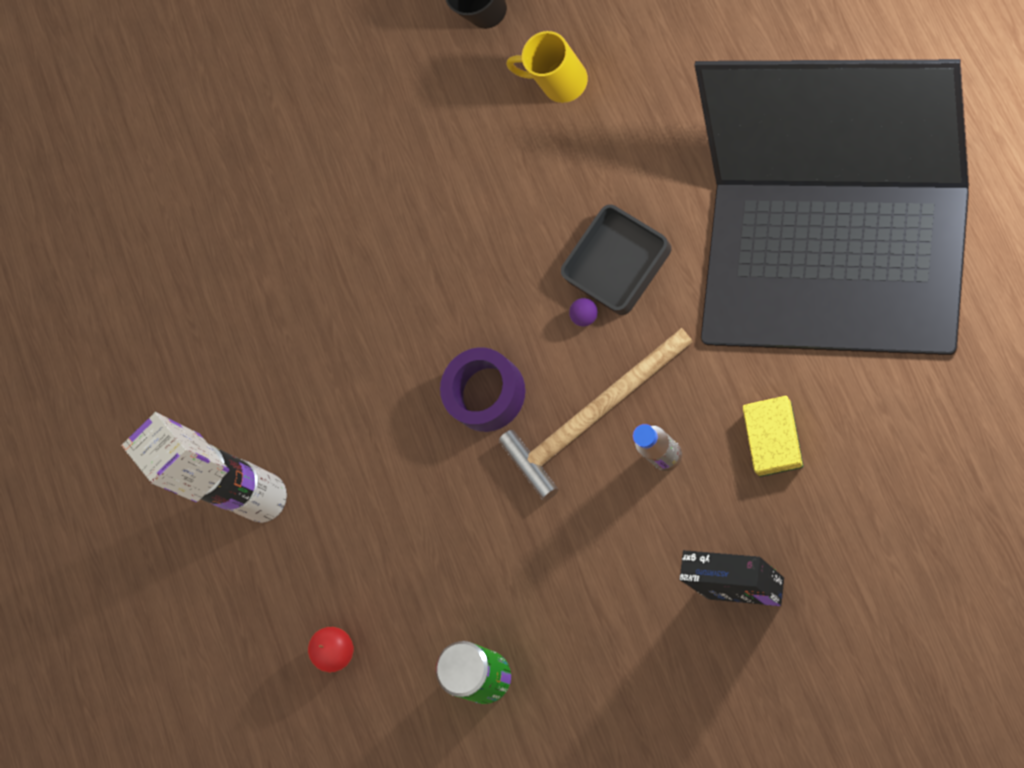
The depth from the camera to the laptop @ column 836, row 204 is 9.2 feet.
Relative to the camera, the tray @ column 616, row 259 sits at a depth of 9.5 feet.
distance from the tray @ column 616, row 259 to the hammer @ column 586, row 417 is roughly 0.8 feet
